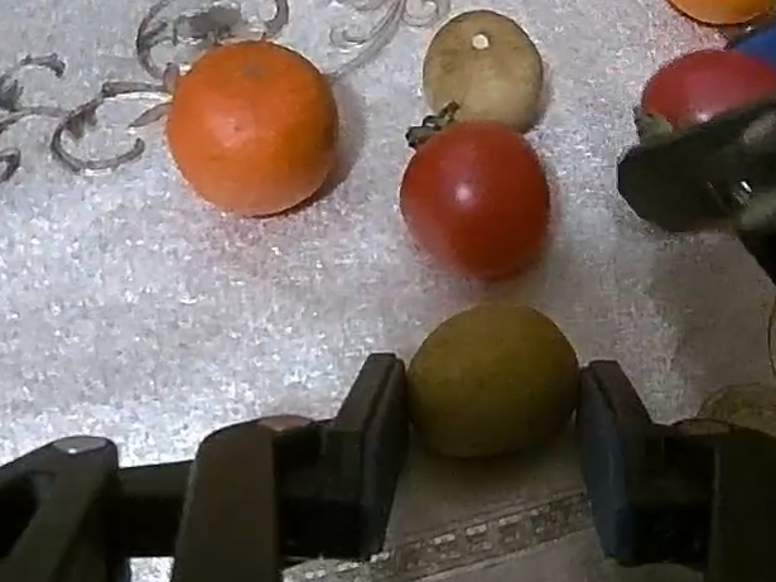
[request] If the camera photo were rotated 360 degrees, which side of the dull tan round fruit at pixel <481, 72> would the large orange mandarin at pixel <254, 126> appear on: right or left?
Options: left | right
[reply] left
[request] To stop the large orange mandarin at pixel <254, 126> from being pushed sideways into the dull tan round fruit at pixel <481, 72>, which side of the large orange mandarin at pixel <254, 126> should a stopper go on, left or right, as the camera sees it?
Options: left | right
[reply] right
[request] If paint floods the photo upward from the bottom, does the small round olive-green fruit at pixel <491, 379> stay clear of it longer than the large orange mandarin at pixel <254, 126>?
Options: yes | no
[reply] no
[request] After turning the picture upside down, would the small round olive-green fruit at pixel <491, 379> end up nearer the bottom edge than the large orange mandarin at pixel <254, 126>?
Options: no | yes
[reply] no
